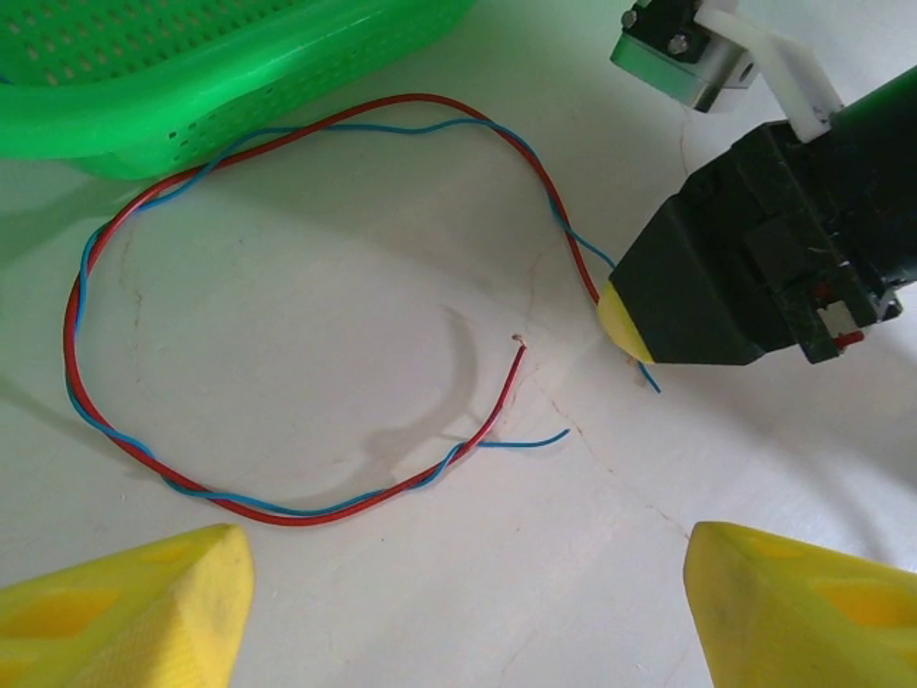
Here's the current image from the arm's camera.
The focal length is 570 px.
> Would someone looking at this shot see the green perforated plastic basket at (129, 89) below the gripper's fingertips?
no
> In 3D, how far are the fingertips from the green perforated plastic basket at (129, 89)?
12.7cm
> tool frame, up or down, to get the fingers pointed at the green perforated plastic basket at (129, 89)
up
